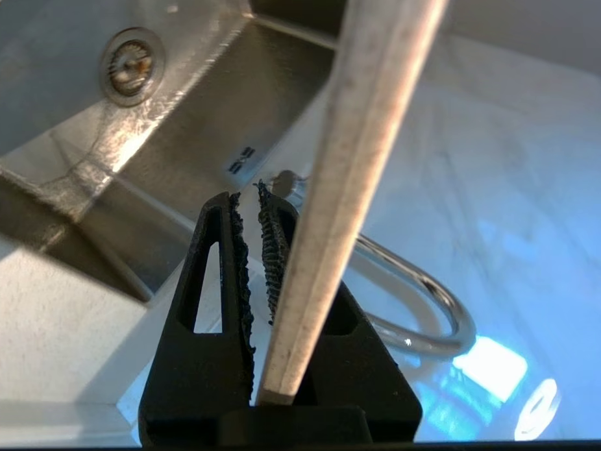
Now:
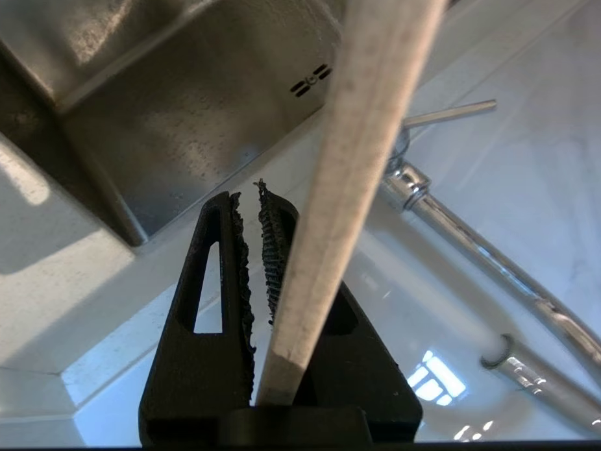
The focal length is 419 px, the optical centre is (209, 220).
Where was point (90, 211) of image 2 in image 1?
[107, 284]
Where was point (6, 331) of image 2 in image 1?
[74, 375]
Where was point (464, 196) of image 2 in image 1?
[371, 212]
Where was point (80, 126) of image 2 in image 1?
[93, 226]
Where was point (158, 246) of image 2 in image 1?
[161, 298]
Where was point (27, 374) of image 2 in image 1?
[93, 406]
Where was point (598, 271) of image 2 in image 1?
[470, 244]
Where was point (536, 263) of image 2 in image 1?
[428, 248]
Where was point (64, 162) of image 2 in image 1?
[88, 257]
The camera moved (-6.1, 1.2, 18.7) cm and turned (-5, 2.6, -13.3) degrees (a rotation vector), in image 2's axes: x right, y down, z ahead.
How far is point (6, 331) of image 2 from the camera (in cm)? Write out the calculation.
In image 1: (74, 375)
Lens distortion: small
Without the rotation = (74, 375) rotated by (5, -2.6, 13.3) degrees = (29, 301)
Parallax in y = 301 - 331 = -30 px
Pixels from centre = 301 - 220 = 81 px
Depth = (focal length * move down - pixels from centre * move ahead) / parallax = (419 * 1.2 - 81 * 18.7) / (-30) = (502.8 - 1514.7) / (-30) = -1011.9 / (-30) = 33.7 cm
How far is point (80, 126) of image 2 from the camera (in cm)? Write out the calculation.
In image 1: (93, 226)
Lens distortion: small
Without the rotation = (93, 226) rotated by (5, -2.6, 13.3) degrees = (78, 160)
Parallax in y = 160 - 126 = 34 px
Pixels from centre = 160 - 220 = -60 px
Depth = (focal length * move down - pixels from centre * move ahead) / parallax = (419 * 1.2 - (-60) * 18.7) / 34 = (502.8 - (-1122)) / 34 = 1624.8 / 34 = 47.8 cm
